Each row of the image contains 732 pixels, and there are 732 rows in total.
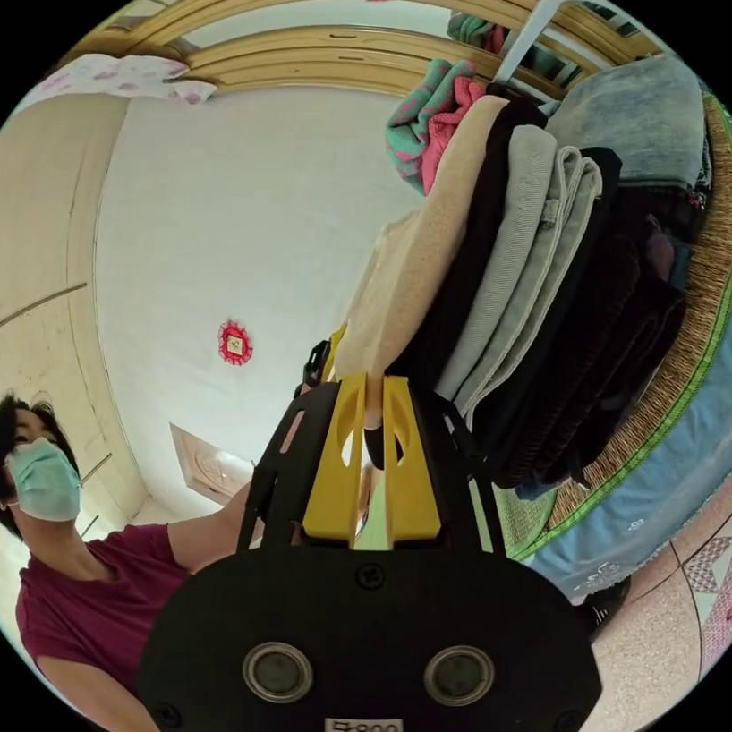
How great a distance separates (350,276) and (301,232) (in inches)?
9.59

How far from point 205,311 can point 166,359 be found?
1.822 ft

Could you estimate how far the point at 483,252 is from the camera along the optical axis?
0.109 m

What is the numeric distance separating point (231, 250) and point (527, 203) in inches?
43.08

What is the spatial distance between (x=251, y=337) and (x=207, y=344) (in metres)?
0.307

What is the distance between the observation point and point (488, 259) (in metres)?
0.110

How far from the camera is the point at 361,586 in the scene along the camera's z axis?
0.040m

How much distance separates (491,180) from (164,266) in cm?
141.9

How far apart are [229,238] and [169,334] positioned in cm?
72.5

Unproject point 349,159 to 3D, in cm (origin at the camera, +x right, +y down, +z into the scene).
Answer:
(-5.8, -67.2, 66.9)

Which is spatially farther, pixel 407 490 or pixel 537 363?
pixel 537 363

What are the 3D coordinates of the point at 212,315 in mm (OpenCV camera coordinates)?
(-739, -253, 1082)

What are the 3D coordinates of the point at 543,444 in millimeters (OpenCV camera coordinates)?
(111, 47, 129)

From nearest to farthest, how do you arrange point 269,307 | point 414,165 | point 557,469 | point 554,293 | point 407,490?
point 407,490
point 554,293
point 557,469
point 414,165
point 269,307

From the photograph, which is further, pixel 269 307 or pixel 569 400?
pixel 269 307

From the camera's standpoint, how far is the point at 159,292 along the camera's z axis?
40.98 inches

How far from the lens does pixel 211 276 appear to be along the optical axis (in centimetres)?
96.8

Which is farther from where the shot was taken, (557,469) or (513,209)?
(557,469)

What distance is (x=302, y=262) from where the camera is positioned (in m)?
0.896

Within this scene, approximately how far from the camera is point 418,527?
0.190 ft

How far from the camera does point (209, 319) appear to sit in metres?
1.099

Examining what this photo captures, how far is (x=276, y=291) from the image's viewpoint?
977 mm

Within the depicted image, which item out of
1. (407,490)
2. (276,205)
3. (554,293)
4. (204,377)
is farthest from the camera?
(204,377)
